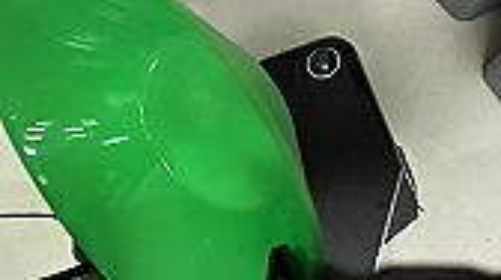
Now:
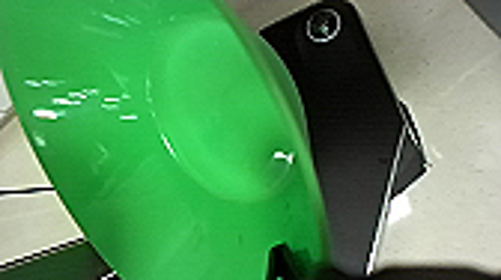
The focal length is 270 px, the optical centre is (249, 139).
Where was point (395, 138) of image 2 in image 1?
[392, 182]
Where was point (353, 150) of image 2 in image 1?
[349, 191]
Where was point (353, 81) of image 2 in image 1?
[351, 120]
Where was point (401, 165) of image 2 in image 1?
[398, 211]
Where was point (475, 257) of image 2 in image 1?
out of view
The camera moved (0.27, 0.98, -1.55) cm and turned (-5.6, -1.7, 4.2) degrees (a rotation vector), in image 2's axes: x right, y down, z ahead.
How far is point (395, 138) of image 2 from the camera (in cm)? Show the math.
Same point in image 1: (392, 182)
Lens distortion: small
Without the rotation = (392, 182) rotated by (5.6, 1.7, -4.2) degrees = (403, 145)
Parallax in x = 403 - 395 = 8 px, too small to triangulate
Depth ≈ 37.3 cm
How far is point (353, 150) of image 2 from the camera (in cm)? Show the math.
Same point in image 1: (349, 191)
Lens distortion: small
Without the rotation = (349, 191) rotated by (5.6, 1.7, -4.2) degrees = (359, 157)
Parallax in y = 157 - 150 = 7 px, too small to triangulate
Depth ≈ 39.6 cm
